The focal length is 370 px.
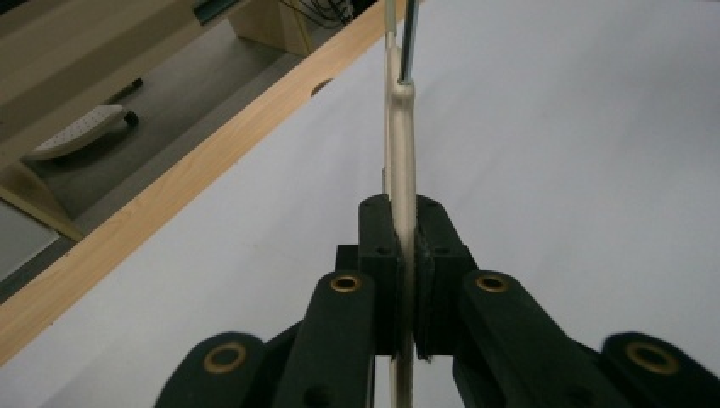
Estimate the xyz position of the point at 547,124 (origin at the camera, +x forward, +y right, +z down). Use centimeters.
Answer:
(30.2, 15.4, -6.5)

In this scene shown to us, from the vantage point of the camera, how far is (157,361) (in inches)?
10.15

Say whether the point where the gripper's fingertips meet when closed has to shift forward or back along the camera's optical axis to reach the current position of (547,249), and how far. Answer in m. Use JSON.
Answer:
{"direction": "forward", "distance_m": 0.126}

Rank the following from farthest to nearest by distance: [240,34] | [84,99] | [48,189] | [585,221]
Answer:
[240,34] → [48,189] → [84,99] → [585,221]

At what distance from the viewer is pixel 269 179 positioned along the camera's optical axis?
34.1 centimetres

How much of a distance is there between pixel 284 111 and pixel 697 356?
1.324 ft

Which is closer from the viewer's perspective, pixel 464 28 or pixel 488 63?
pixel 488 63

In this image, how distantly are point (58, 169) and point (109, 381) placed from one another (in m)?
1.729

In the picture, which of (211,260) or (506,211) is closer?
(506,211)

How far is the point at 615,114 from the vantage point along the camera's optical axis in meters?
0.292

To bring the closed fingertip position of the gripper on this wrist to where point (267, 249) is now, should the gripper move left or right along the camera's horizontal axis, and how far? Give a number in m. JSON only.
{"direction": "left", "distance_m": 0.084}

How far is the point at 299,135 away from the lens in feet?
1.205

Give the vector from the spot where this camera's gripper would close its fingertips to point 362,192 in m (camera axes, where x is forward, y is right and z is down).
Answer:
(0.191, -0.008, -0.017)

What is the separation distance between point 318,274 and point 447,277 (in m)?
0.201

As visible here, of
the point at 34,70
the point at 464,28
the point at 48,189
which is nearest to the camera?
the point at 464,28

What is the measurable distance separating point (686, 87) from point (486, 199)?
18.9 centimetres

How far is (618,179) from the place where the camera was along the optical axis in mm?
258

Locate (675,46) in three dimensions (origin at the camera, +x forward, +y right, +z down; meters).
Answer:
(0.319, 0.274, -0.137)

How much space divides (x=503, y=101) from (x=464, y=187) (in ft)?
0.340

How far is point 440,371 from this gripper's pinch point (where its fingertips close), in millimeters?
137

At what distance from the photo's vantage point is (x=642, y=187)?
250 millimetres

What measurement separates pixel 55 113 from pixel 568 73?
132.8 centimetres

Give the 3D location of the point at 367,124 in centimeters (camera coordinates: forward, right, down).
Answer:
(35.3, 0.7, -7.6)

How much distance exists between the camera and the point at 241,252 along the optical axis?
29.8 centimetres

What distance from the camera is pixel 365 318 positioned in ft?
0.204

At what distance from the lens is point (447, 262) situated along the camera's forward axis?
3.04 inches
